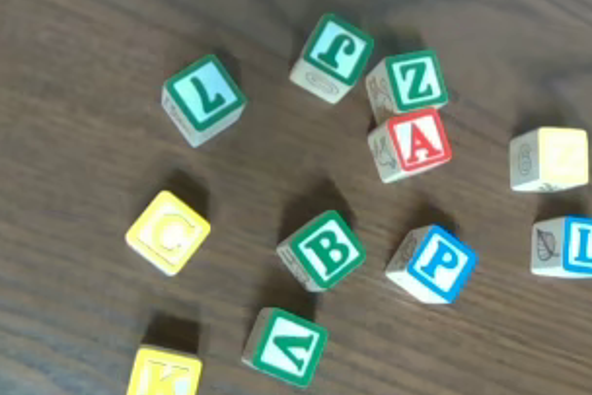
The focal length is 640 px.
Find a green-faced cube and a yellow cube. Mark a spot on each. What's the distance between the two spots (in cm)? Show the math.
Green-faced cube: at (201, 96), depth ≈ 30.5 cm
Yellow cube: at (166, 232), depth ≈ 29.7 cm
Difference across the image ≈ 6.8 cm
Depth difference = 30.5 − 29.7 = 0.8 cm
Distance = √(difference across the image² + depth difference²) = √(6.8² + 0.8²) = 6.8 cm
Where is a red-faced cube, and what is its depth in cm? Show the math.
Location: (409, 143)
Edge pixels: (375, 156), (444, 131)
Size in pixels = √((444 − 375)² + (156 − 131)²) = 73 px
Physical size ≈ 3.8 cm
Distance from the camera = focal length × physical size / size in pixels = 640 × 3.8 / 73 = 33.3 cm
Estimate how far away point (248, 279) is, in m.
0.333
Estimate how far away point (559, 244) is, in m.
0.342
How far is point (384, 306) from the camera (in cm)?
34.7
